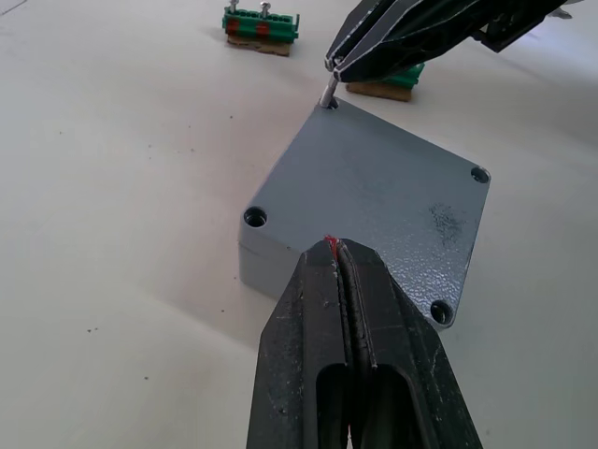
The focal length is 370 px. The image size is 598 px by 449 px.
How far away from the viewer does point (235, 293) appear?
16.0 centimetres

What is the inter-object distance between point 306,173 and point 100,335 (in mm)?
106

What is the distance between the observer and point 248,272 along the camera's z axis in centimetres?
14.7

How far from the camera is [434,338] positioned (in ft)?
0.21

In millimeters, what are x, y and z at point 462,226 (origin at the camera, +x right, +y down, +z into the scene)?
(58, 1, 130)

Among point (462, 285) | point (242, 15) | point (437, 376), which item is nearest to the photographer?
point (437, 376)

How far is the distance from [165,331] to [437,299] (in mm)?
107

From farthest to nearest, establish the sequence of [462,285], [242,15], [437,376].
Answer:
1. [242,15]
2. [462,285]
3. [437,376]

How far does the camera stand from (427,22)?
113 mm

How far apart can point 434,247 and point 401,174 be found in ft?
0.10

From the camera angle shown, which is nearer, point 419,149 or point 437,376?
point 437,376

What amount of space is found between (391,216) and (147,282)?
0.350 ft

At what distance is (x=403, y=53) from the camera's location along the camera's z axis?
0.12 m

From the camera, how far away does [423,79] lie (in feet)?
0.83

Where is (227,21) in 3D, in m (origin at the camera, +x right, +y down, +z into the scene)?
(-0.046, -0.128, 0.232)

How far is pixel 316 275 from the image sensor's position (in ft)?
0.24

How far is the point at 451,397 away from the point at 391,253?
6.6cm

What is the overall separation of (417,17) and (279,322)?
103 millimetres

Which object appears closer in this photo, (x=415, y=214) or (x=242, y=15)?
(x=415, y=214)

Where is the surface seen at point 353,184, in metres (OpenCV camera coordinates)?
(0.019, -0.014, 0.131)

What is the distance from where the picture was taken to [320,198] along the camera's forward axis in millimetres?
126

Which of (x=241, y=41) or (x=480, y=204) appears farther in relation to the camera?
(x=241, y=41)

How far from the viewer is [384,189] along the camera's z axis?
13.2 cm
